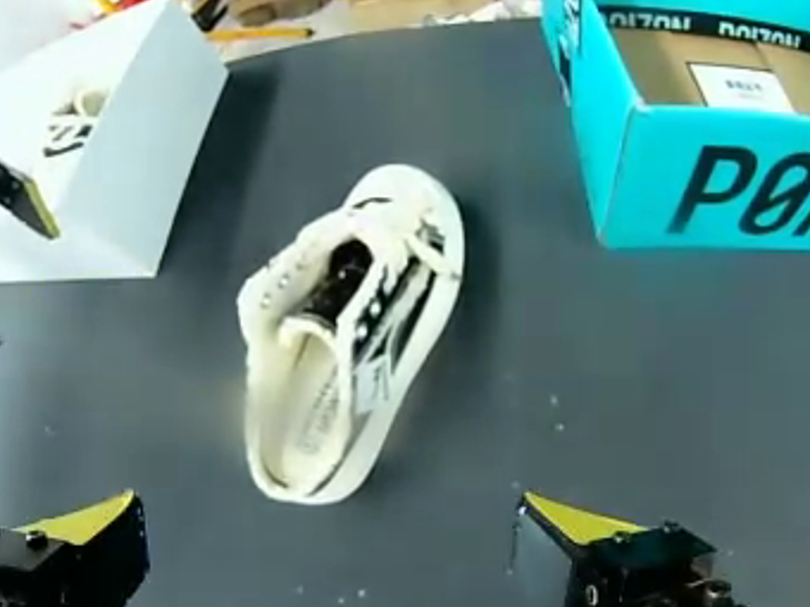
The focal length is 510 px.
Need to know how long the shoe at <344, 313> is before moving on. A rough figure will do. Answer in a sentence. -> That's around 248 mm.
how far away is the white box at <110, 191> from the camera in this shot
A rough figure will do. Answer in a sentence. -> Its depth is about 416 mm.
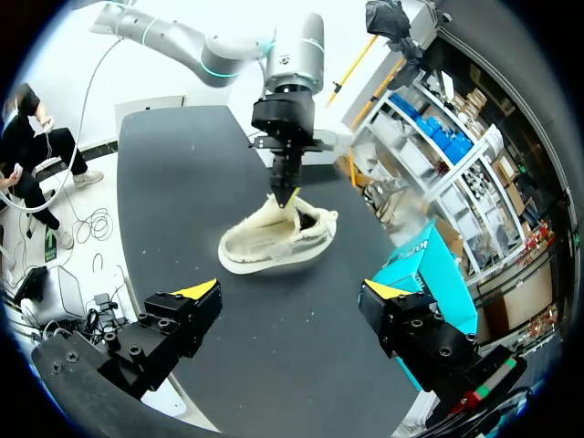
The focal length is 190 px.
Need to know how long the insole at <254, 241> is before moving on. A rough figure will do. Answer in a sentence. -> That's around 113 mm.
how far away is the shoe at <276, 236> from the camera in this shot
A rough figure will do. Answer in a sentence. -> Its depth is about 327 mm.
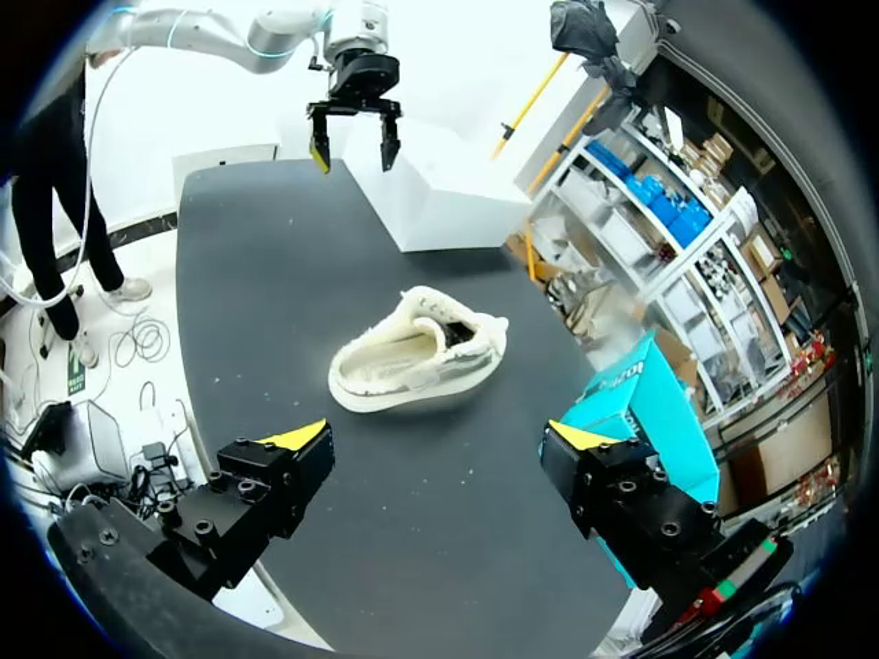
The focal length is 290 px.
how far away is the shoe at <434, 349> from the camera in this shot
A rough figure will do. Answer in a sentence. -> Its depth is about 343 mm.
